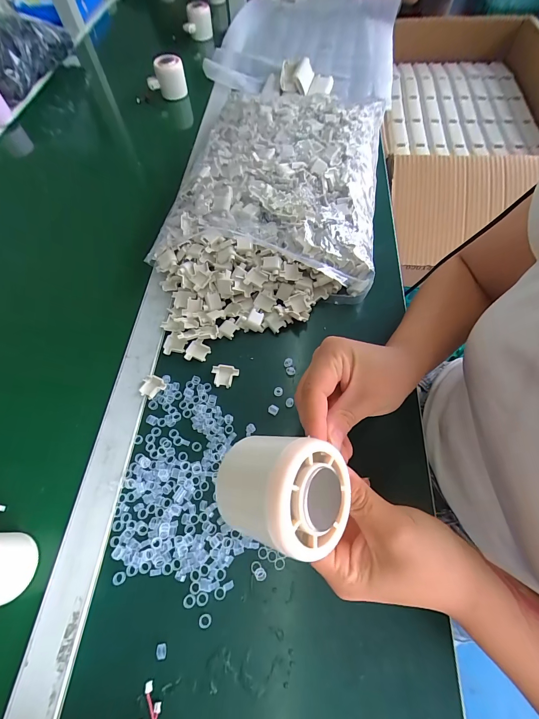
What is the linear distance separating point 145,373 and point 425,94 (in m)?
1.080

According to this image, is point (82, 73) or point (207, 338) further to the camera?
point (82, 73)

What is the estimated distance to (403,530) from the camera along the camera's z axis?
0.173m

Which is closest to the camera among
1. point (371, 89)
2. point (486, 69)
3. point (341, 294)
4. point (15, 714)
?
point (15, 714)

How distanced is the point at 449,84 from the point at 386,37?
0.309m

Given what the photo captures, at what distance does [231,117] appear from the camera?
511mm

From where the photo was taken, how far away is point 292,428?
1.076 ft

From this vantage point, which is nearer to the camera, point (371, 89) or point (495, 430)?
point (495, 430)

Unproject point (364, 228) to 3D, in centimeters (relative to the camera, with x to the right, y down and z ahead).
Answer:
(12.5, -17.2, 40.9)

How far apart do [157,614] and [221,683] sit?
0.069 metres

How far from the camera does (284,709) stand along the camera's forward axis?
22.8 cm

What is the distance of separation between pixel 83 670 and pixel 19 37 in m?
1.021

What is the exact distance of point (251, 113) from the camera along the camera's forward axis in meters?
0.499

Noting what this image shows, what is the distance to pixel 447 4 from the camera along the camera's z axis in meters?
0.892

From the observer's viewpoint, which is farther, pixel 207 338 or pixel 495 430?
pixel 207 338

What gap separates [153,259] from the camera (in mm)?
410

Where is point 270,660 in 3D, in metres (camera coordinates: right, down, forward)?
(0.001, 0.235, 0.242)

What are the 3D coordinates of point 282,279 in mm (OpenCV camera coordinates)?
(16, -100, 389)

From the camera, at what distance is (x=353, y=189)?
1.370ft

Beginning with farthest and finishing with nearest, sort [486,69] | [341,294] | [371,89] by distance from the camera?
[486,69] → [371,89] → [341,294]

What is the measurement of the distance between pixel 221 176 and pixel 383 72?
2.325ft

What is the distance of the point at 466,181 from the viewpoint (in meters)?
0.562

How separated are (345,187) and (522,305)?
290mm
